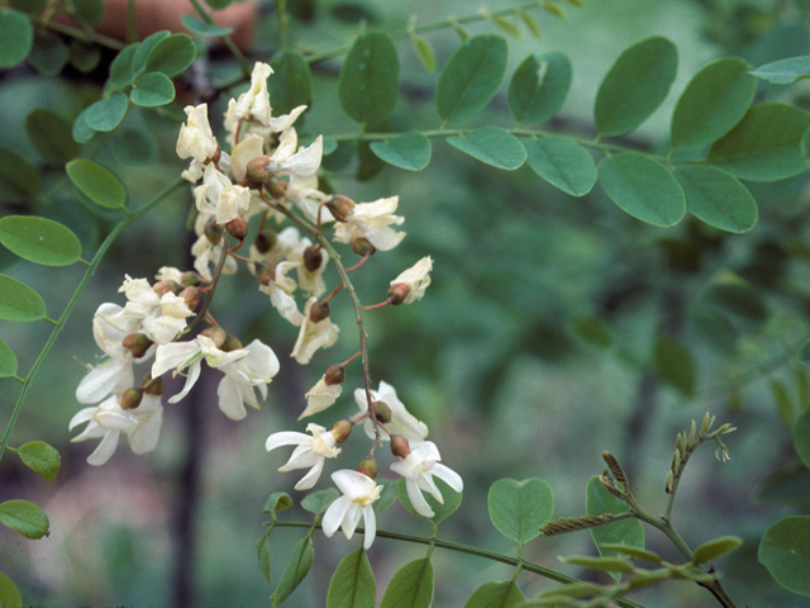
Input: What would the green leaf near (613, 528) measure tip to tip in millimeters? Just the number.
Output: 31
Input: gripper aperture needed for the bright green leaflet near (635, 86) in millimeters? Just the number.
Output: 22
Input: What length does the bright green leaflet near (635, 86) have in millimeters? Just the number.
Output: 41
